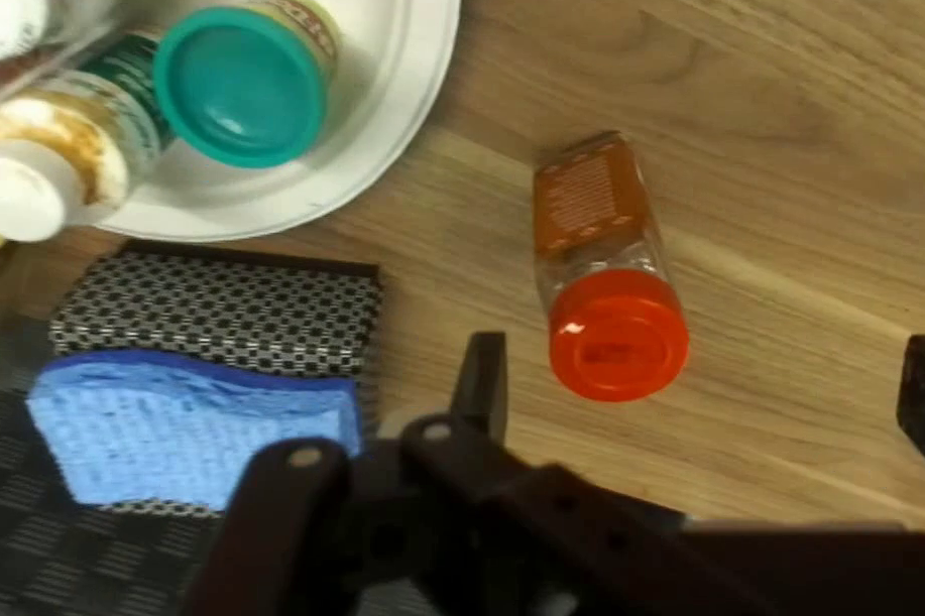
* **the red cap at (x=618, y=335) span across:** 1.6 inches.
